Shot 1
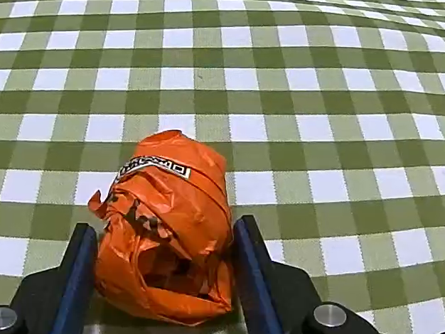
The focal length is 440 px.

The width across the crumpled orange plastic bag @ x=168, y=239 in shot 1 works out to 33mm.
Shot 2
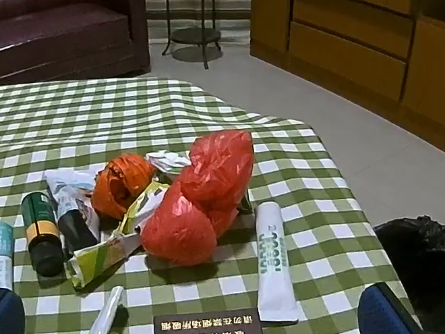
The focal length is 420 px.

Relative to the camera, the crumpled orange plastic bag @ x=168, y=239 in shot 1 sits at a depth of 98mm.
